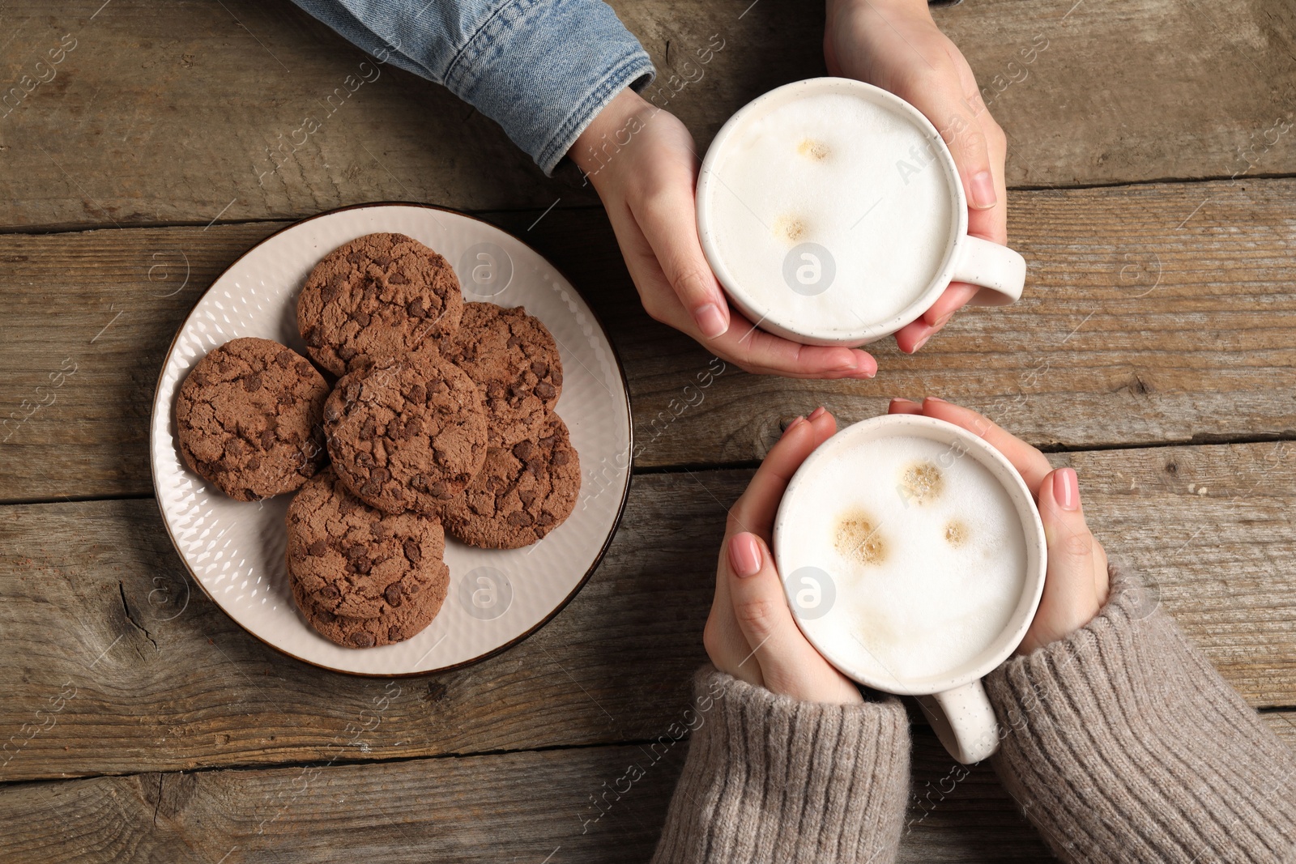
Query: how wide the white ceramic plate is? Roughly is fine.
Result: 20 centimetres
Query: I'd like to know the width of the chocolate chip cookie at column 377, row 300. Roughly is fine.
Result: My estimate is 7 centimetres.
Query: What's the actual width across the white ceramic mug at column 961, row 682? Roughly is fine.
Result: roughly 9 centimetres
